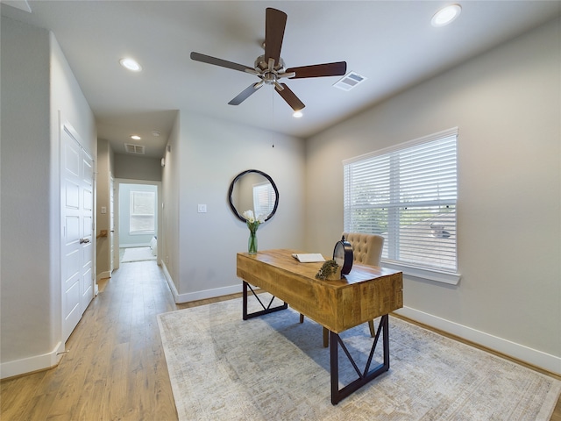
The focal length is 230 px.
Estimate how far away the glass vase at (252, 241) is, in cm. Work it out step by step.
Opposite edges: (252, 232), (252, 254)
Real size ≈ 23.3 cm
Apparent size = 254 − 232 = 22 px
Depth = focal length × real size / apparent size = 230 × 23.3 / 22 = 243.6 cm
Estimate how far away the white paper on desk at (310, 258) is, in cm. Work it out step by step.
Opposite edges: (293, 258), (324, 258)
Real size ≈ 26.6 cm
Apparent size = 324 − 293 = 31 px
Depth = focal length × real size / apparent size = 230 × 26.6 / 31 = 197.4 cm
